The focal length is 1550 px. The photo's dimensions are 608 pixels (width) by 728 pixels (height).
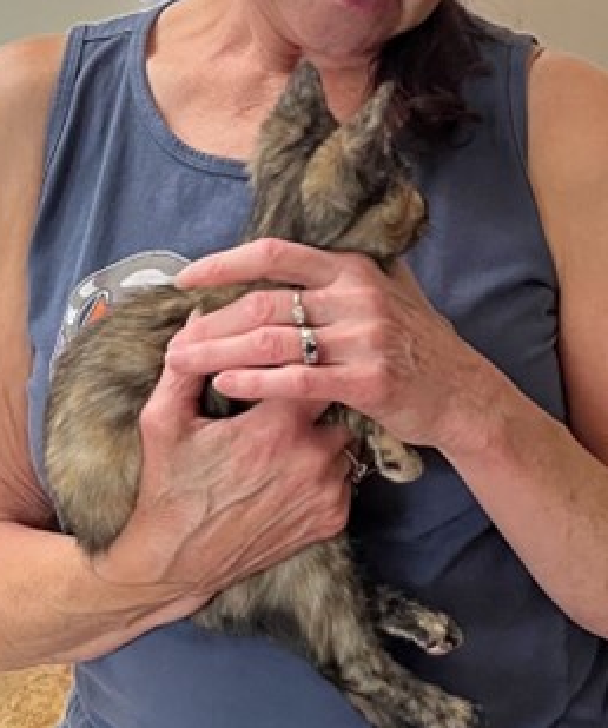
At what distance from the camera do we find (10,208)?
97 centimetres

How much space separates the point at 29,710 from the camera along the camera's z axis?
76.5 inches

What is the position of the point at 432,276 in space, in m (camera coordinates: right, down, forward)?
(0.07, -0.05, 0.91)

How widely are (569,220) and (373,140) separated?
0.58 feet

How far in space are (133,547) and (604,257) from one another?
0.32m

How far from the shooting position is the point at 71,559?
904 mm

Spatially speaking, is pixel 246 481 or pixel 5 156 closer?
pixel 246 481

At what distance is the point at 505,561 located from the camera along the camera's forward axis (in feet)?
3.04

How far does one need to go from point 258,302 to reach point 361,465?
0.16m

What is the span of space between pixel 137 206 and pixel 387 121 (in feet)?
0.60

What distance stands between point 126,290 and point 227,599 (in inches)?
7.2

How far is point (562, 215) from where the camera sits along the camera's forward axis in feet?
3.06

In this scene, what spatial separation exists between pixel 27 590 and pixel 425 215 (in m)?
0.32

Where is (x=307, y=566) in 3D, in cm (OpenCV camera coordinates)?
(0, 11, 86)

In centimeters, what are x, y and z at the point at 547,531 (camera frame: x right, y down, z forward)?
(13, 9, 84)

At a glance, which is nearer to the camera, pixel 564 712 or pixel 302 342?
pixel 302 342

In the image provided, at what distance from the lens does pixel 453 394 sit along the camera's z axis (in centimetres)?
78

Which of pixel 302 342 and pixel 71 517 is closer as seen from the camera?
pixel 302 342

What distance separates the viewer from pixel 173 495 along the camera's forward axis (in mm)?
821

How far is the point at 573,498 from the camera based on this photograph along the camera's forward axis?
840mm

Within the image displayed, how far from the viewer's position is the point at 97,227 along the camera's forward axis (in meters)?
0.94
